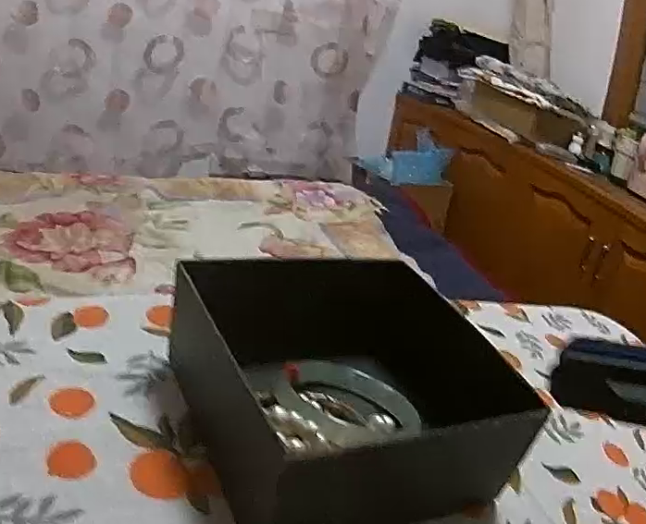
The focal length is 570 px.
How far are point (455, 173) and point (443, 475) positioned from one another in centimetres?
196.7

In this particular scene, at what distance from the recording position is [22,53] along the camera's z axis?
5.523 feet

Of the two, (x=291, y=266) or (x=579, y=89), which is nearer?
(x=291, y=266)

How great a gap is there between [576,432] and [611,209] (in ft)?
4.55

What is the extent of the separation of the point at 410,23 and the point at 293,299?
2261mm

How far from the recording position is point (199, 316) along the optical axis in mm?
228

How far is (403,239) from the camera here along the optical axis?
136.0 cm

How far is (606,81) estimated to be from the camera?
1.91 metres

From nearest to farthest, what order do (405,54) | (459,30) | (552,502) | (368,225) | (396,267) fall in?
1. (552,502)
2. (396,267)
3. (368,225)
4. (459,30)
5. (405,54)

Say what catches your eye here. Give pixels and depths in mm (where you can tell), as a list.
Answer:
- cluttered wooden dresser (581, 226): 1582 mm
- black box (405, 457): 188 mm
- bangle (354, 395)
- bed (91, 236): 1051 mm

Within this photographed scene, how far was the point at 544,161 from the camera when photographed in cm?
169.8

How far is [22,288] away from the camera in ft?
2.67

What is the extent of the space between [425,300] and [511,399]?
7.5cm

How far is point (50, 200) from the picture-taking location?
1176 mm

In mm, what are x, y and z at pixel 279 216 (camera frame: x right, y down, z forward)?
(-99, -105, 1328)

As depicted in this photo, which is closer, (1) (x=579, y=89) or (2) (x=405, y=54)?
(1) (x=579, y=89)

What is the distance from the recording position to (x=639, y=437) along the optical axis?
13.36 inches

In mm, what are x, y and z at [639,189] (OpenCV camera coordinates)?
(1039, -292, 1650)
